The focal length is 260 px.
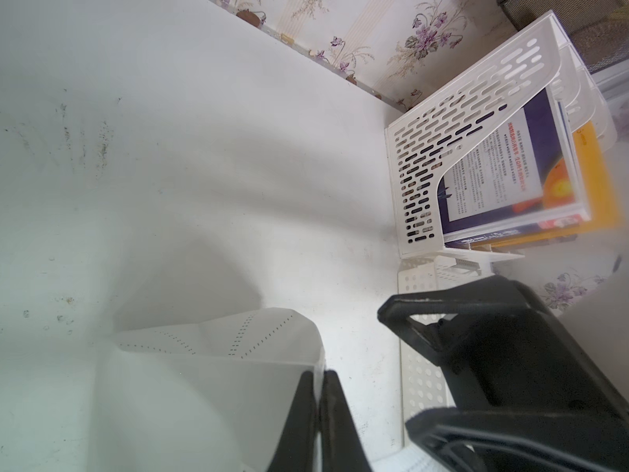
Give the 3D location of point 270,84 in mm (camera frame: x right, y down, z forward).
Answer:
(-68, -220, 410)

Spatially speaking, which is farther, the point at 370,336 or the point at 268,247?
the point at 370,336

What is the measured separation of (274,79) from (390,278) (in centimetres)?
36.5

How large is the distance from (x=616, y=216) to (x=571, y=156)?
21.1 centimetres

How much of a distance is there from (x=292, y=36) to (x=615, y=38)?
0.509 metres

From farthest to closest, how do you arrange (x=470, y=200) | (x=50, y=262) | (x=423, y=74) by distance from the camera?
(x=423, y=74) > (x=470, y=200) > (x=50, y=262)

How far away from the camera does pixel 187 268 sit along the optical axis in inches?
11.66

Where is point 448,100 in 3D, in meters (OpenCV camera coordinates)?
(0.227, -0.215, 0.440)

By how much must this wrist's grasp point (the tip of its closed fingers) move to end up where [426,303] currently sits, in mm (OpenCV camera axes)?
(59, -15, 47)

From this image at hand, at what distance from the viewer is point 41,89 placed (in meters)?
0.259

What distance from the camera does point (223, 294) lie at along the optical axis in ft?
1.021

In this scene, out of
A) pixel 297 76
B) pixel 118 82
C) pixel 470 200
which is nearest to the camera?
pixel 118 82

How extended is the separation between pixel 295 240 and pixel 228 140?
15.4cm

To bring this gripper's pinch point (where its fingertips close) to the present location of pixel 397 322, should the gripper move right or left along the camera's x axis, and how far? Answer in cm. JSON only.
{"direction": "right", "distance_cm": 4.5}

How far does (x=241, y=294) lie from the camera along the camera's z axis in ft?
1.057

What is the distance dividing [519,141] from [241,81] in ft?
1.334

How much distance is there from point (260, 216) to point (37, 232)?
0.687 ft

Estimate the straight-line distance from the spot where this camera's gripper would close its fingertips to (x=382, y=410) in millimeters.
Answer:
378

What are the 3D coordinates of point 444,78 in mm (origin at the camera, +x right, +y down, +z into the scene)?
(288, -328, 577)

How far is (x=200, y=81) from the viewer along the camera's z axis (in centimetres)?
34.9

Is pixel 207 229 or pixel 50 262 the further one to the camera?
pixel 207 229

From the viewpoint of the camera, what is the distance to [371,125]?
52.7 cm

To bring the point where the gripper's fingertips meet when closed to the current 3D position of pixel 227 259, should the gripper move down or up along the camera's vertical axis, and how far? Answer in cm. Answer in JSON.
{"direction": "up", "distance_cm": 2.3}

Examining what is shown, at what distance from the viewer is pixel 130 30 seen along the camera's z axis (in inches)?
12.36

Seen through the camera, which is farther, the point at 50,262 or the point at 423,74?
the point at 423,74

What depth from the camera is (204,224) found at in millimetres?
315

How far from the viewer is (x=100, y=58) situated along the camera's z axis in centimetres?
29.1
